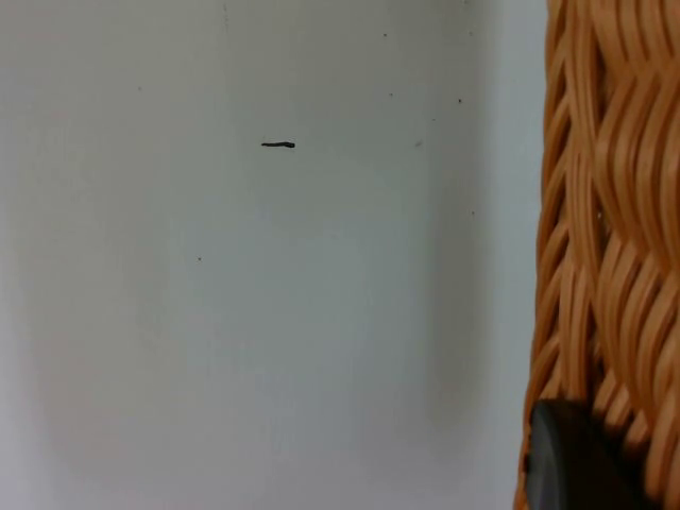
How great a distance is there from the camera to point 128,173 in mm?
246

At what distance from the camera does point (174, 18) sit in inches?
9.52

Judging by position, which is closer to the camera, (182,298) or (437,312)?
(182,298)

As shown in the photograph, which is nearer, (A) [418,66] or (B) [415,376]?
(A) [418,66]

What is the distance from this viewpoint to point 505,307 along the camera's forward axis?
34.5 cm

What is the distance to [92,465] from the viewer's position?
0.264m

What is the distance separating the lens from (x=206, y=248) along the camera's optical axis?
0.265 m

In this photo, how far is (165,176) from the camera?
9.93 inches

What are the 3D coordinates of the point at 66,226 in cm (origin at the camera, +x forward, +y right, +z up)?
(24.1, -10.2, 1.5)

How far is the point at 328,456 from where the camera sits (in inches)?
12.38

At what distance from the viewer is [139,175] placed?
24.8cm

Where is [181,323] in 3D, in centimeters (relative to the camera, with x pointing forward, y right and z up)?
(26.7, -6.7, -2.3)

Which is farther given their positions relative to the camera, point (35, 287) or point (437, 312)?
point (437, 312)

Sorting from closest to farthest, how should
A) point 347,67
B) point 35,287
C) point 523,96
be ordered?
point 35,287, point 347,67, point 523,96

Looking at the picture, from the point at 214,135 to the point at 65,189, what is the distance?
0.192 feet

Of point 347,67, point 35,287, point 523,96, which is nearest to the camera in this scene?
point 35,287

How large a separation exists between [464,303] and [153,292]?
0.509 ft

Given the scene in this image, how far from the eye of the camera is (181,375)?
0.895 ft

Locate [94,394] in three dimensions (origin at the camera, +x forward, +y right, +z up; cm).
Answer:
(25.8, -9.8, -5.0)

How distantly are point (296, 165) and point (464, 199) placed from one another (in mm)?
90

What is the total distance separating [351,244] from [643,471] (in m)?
0.193

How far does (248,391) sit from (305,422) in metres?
0.034
